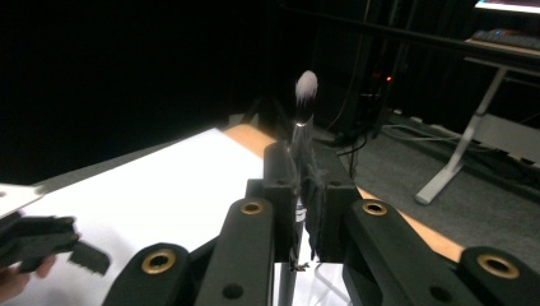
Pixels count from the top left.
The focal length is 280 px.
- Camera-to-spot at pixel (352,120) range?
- 5.4 ft
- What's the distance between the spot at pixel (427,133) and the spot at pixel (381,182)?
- 2.4 ft
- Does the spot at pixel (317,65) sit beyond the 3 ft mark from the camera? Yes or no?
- Yes
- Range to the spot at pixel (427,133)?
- 6.4 ft
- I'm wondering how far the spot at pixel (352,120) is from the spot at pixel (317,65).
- 1.3 ft
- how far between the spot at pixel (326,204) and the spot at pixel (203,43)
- 4.2 ft
